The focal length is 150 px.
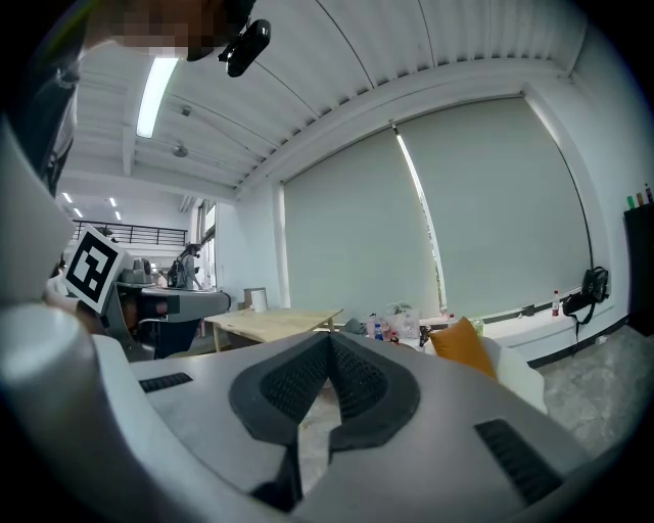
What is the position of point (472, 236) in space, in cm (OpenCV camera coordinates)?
(119.4, -16.5, 100.9)

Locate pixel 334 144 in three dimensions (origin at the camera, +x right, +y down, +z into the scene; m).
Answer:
(0.078, -1.402, 1.700)

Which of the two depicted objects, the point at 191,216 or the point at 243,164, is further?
the point at 191,216

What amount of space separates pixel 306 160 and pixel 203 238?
5.616 m

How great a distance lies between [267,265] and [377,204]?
1641mm

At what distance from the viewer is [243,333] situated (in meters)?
1.004

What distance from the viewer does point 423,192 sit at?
1234mm

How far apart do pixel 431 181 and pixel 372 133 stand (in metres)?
0.923

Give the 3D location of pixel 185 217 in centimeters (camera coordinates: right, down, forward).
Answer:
(-763.0, -209.9, 642.5)

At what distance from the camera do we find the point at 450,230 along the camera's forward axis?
1.114 meters

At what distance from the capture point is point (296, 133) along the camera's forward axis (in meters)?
1.761

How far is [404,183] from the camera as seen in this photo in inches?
53.21

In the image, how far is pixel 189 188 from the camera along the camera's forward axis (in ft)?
6.682

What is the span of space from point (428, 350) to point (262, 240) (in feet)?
7.575

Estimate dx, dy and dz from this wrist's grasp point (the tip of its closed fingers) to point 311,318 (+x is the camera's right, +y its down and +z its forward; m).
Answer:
(-0.134, 0.452, 1.103)

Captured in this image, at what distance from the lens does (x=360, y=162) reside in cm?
160.0

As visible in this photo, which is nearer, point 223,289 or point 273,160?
point 273,160

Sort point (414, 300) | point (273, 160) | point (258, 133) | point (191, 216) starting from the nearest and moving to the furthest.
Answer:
1. point (414, 300)
2. point (258, 133)
3. point (273, 160)
4. point (191, 216)

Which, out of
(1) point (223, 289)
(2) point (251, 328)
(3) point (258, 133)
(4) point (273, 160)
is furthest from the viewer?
(1) point (223, 289)

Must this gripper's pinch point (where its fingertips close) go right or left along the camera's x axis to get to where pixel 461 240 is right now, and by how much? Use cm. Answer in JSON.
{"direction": "right", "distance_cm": 111.6}

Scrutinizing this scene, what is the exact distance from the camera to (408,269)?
1339 mm

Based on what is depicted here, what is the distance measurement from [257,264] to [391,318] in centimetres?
200.5

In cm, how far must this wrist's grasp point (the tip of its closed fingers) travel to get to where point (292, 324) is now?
112.0

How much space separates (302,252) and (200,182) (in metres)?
2.378

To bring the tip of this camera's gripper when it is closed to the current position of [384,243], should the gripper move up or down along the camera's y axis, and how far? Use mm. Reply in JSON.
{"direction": "up", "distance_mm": 177}

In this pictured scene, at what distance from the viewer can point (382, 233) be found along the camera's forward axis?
4.814ft
